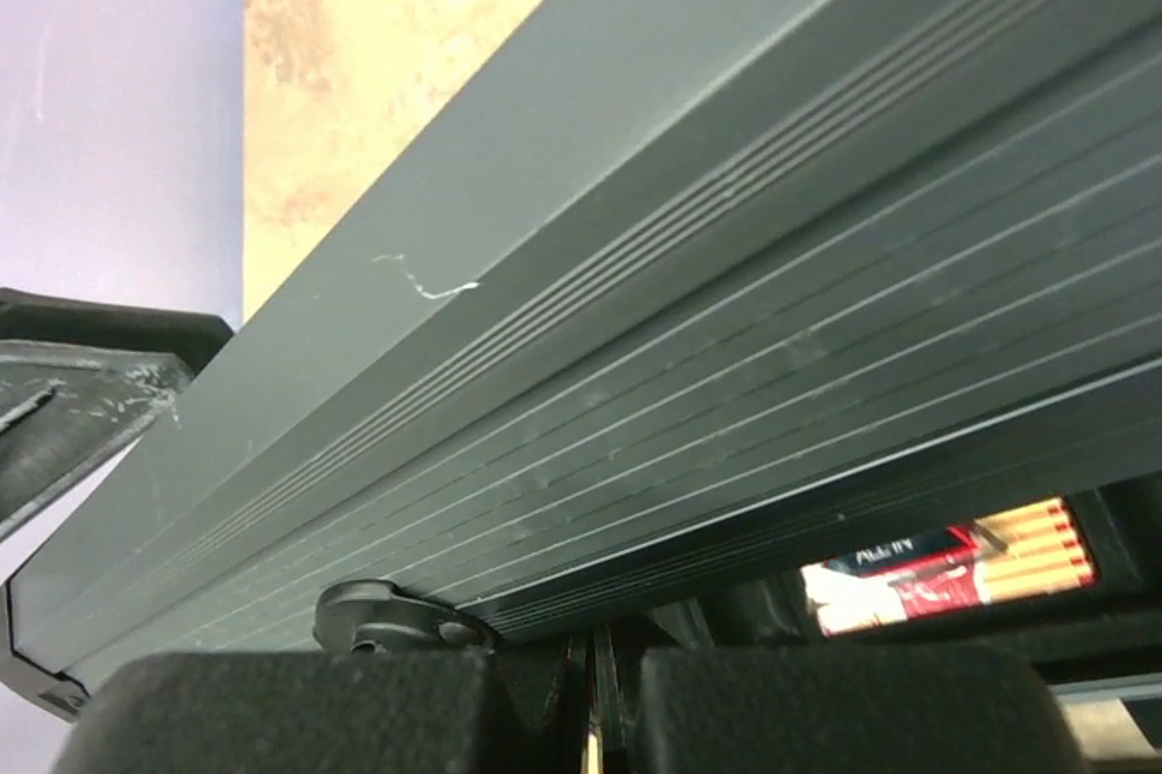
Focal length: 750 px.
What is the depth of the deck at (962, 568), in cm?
24.3
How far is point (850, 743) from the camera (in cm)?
3.1
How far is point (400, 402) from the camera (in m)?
0.08
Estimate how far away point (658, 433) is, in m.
0.08
